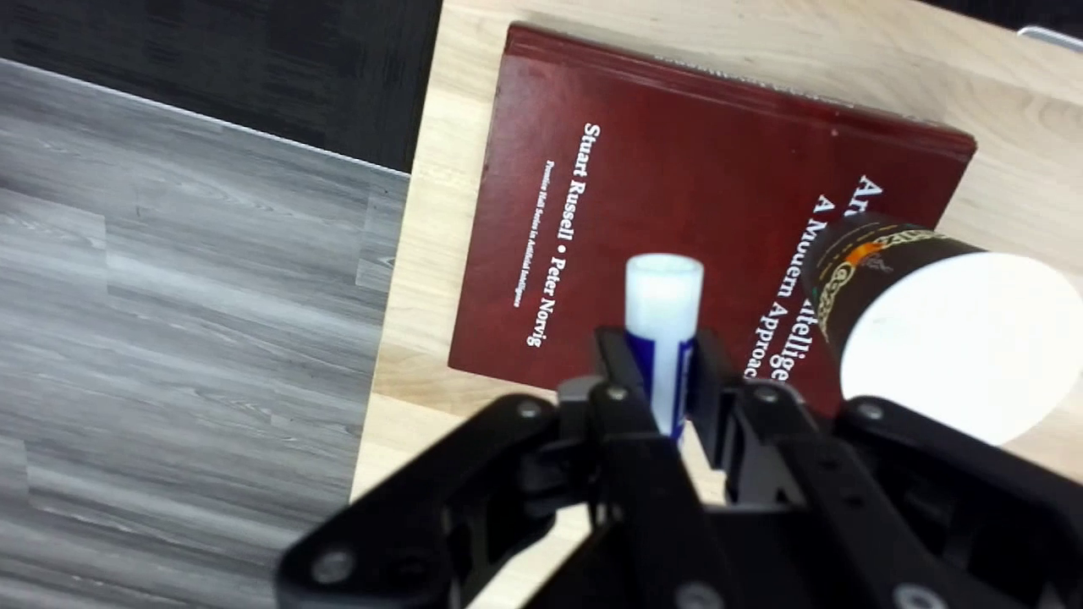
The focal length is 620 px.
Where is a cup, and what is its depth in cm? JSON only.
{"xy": [949, 318], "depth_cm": 23.6}
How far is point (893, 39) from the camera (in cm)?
32.8
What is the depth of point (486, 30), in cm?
33.8
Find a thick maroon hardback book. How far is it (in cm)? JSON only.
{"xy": [656, 155], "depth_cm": 32.2}
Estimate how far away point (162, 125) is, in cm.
123.4
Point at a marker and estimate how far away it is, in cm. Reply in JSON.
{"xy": [663, 276], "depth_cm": 15.5}
